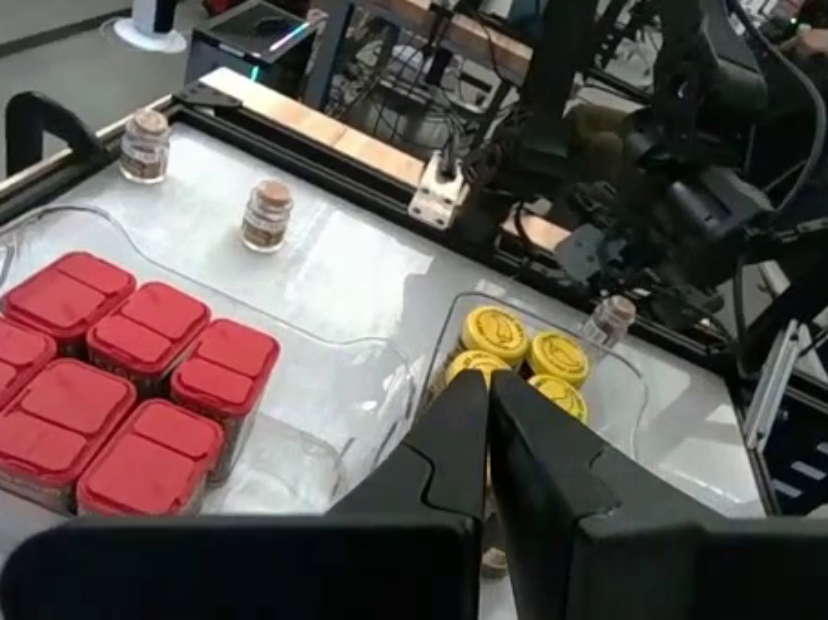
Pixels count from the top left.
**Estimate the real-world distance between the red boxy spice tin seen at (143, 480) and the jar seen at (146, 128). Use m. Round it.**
Somewhere around 0.39 m.

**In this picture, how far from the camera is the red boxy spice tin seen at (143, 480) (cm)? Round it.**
I'd say 28 cm.

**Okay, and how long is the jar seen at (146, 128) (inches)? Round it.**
close to 3 in

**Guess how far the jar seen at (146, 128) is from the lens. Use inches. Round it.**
22 in or so.

